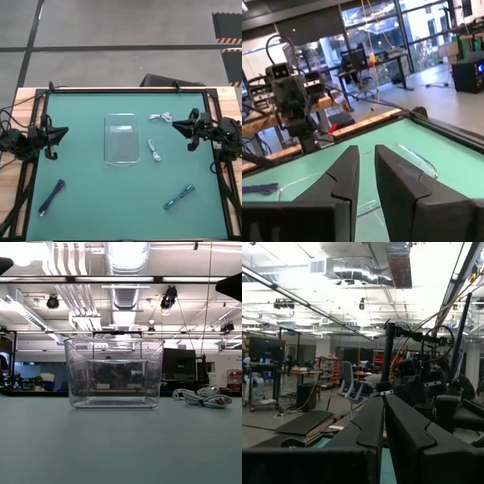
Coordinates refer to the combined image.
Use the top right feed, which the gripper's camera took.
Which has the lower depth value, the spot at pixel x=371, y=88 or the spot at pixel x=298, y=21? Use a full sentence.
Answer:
Comparing the spot at pixel x=371, y=88 with the spot at pixel x=298, y=21, the nearer to the camera is the spot at pixel x=298, y=21.
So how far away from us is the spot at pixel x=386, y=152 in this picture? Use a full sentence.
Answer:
The distance between the camera and the spot at pixel x=386, y=152 comes out to 0.09 m.
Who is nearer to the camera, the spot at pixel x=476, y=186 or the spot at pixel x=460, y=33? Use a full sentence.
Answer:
The spot at pixel x=476, y=186 and the spot at pixel x=460, y=33 differ in depth, and the closer of them is the spot at pixel x=476, y=186.
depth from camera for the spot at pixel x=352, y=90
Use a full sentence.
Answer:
From the viewpoint of this photo, the spot at pixel x=352, y=90 is 3.92 m away.
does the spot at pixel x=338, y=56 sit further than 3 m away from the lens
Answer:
Yes
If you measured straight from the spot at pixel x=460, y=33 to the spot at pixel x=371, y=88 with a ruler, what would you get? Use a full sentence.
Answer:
The distance separating the spot at pixel x=460, y=33 and the spot at pixel x=371, y=88 is roughly 1.73 m.
